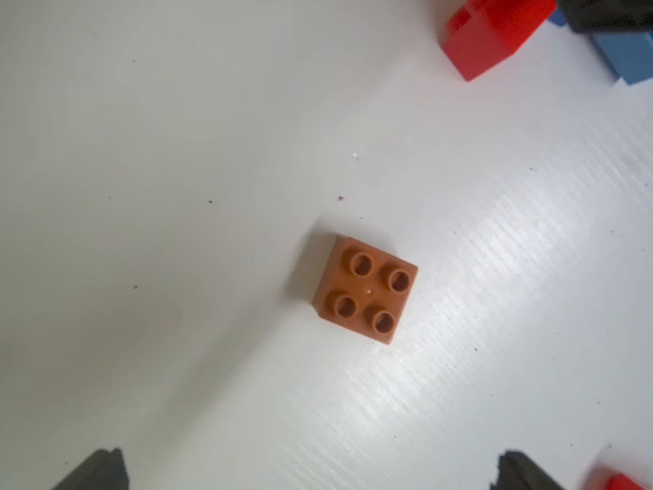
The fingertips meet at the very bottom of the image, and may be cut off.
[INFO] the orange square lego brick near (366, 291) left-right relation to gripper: right
